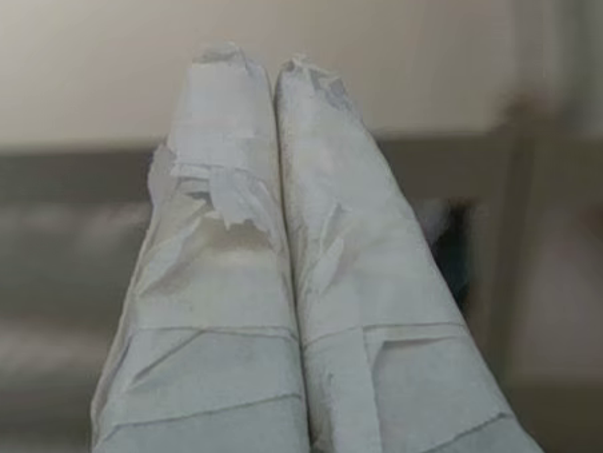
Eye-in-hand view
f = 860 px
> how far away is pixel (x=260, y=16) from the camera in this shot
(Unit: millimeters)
About 450 mm.
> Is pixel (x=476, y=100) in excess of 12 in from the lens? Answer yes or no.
Yes.
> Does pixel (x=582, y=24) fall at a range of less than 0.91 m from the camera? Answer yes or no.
Yes.
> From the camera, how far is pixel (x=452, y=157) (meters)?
About 0.435 m.
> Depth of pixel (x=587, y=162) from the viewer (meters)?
About 0.435 m.
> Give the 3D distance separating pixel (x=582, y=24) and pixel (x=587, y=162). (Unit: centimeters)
About 6.6 cm.
